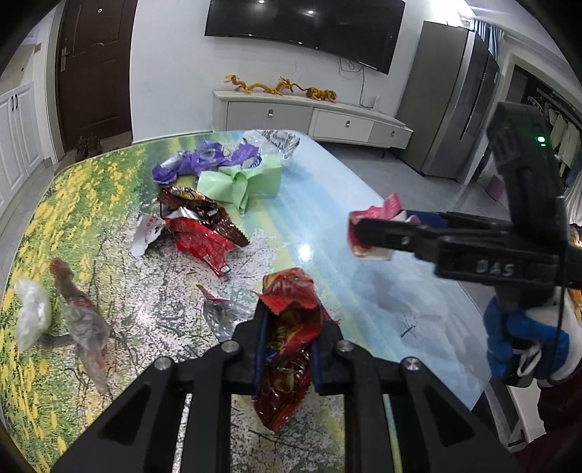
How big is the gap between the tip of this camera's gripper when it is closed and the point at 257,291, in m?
0.061

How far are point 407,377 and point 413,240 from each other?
0.081m

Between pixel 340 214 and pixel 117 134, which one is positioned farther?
pixel 117 134

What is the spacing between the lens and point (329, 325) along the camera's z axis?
9.5 centimetres

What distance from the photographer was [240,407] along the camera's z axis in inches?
4.64

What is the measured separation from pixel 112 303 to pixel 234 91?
4.980ft

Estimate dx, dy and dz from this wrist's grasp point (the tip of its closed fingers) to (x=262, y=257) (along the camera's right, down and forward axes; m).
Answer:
(-0.024, -0.023, 0.082)

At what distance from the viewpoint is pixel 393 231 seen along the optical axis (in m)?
0.129

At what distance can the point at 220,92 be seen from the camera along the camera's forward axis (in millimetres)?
1127

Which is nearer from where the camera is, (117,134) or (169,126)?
(169,126)

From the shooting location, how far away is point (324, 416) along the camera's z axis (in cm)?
12.1

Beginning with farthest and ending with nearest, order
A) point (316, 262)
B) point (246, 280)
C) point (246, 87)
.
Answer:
point (246, 87) → point (316, 262) → point (246, 280)

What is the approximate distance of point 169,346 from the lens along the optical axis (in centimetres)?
13.6

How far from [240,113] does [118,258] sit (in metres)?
1.276

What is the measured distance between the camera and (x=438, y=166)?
6.084 ft

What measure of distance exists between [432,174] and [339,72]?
1.390 m

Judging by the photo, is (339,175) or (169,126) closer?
(339,175)

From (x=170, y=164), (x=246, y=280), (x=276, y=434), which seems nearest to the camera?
(x=276, y=434)

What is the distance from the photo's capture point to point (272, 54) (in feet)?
3.741

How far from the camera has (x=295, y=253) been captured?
8.78 inches

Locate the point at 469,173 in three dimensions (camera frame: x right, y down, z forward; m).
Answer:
(2.383, -0.947, 2.089)

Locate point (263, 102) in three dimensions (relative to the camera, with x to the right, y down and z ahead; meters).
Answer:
(-0.149, -0.872, 1.160)

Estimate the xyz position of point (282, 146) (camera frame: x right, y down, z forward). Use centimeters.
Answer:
(-0.9, -14.9, 31.3)

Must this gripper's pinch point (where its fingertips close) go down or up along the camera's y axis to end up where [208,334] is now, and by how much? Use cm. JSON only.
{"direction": "down", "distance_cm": 3.3}

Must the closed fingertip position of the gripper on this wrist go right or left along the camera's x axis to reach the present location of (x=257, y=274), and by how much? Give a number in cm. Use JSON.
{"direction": "left", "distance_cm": 2.7}

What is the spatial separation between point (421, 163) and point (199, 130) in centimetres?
203.9

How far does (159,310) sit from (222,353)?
0.114 metres
